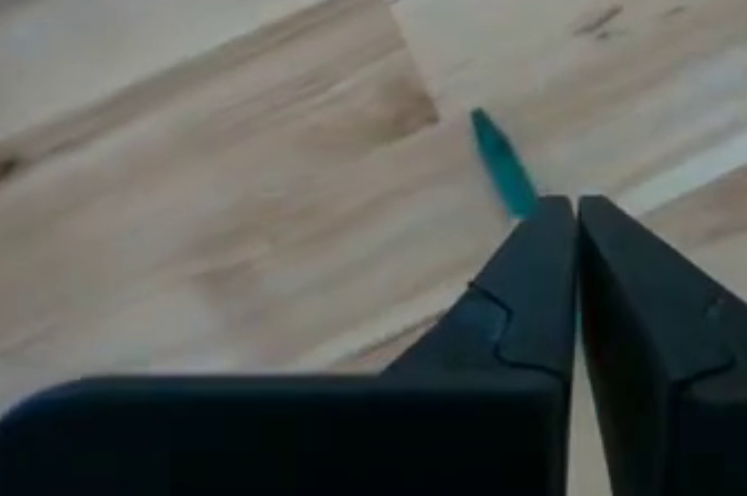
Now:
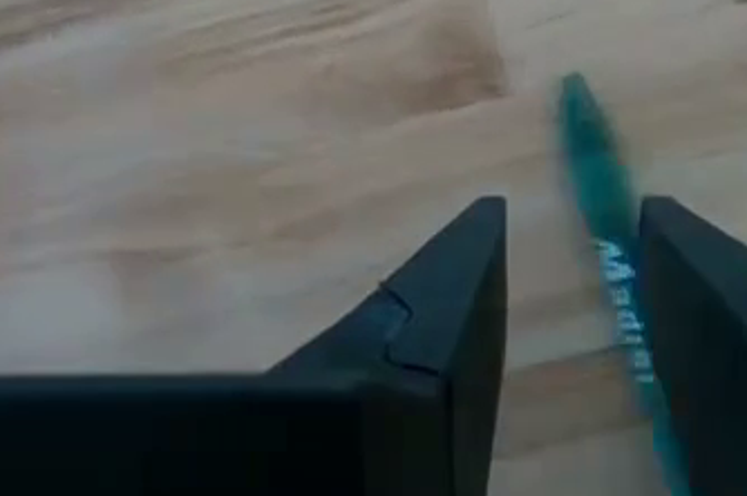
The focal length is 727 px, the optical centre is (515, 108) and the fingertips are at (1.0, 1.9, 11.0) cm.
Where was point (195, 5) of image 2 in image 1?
[209, 96]
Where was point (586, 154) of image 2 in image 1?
[498, 157]
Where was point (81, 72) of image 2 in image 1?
[135, 159]
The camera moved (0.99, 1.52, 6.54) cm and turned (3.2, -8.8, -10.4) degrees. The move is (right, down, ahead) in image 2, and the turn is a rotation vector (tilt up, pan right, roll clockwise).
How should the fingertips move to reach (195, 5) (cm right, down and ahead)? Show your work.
Match in image 1: (209, 96)
Lens distortion: small
Without the rotation = (209, 96) rotated by (-3.2, 8.8, 10.4) degrees = (336, 94)
Parallax in x = 336 − 195 = 141 px
Pixels from centre = 336 − 515 = -179 px
Depth = (focal length × move right − pixels from centre × move ahead) / parallax = (727 × 0.99 − (-179) × 6.54) / 141 = (719.73 − (-1170.66)) / 141 = 1890.39 / 141 = 13.4 cm
Right of the camera = (x − centre x) × depth / focal length = (195 − 515) × 13.4 / 727 = -5.9 cm
Down from the camera = (y − centre y) × depth / focal length = (5 − 108) × 13.4 / 727 = -1.9 cm
Offset = (right, down, depth) − fingertips = (-5.9, -1.9, 13.4) − (1.0, 1.9, 11.0) = (-6.9, -3.8, 2.4) cm
Between the fingers? no
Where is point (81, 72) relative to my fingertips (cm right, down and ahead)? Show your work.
Match in image 1: (135, 159)
Lens distortion: small
Without the rotation = (135, 159) rotated by (-3.2, 8.8, 10.4) degrees = (260, 140)
Parallax in x = 260 − 81 = 179 px
Pixels from centre = 260 − 515 = -255 px
Depth = (focal length × move right − pixels from centre × move ahead) / parallax = (727 × 0.99 − (-255) × 6.54) / 179 = (719.73 − (-1667.7)) / 179 = 2387.43 / 179 = 13.3 cm
Right of the camera = (x − centre x) × depth / focal length = (81 − 515) × 13.3 / 727 = -7.9 cm
Down from the camera = (y − centre y) × depth / focal length = (72 − 108) × 13.3 / 727 = -0.7 cm
Offset = (right, down, depth) − fingertips = (-7.9, -0.7, 13.3) − (1.0, 1.9, 11.0) = (-8.9, -2.6, 2.3) cm
Between the fingers? no
